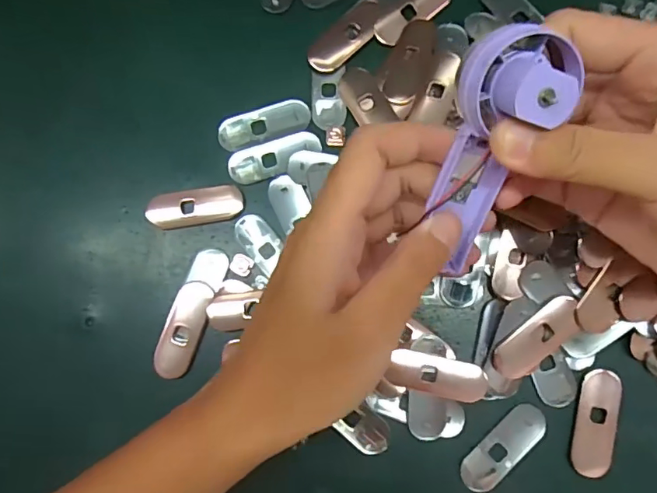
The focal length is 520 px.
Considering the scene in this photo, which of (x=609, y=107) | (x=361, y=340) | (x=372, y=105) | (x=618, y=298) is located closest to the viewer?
(x=361, y=340)

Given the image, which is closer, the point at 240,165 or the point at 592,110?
the point at 592,110

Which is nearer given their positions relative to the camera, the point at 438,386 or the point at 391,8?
the point at 438,386

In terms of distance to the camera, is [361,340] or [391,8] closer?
[361,340]

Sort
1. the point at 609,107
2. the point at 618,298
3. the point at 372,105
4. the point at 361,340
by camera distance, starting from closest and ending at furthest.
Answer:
the point at 361,340, the point at 609,107, the point at 618,298, the point at 372,105

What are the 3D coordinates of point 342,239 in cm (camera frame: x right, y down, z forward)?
(0.5, -0.3, 18.3)

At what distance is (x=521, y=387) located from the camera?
25.6cm

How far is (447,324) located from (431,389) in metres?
0.033

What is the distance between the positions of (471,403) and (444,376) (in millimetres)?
19

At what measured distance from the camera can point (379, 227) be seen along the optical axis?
229 mm

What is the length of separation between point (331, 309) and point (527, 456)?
0.482 feet

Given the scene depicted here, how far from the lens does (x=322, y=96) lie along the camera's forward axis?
0.282 meters

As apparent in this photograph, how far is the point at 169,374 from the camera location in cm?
26.2

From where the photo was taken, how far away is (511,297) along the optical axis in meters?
0.259

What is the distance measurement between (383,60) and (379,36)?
0.014 metres

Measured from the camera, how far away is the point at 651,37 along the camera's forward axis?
17.7 centimetres

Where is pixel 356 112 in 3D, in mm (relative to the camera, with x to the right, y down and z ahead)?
(15, -71, 276)

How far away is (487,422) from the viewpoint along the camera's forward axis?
256 millimetres

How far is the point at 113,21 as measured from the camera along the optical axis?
0.629m

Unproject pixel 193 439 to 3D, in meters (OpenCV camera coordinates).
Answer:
(-0.052, 0.074, 0.201)

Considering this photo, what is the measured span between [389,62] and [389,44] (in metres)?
0.011

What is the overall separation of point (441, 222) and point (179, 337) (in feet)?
0.493

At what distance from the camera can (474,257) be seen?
265 mm
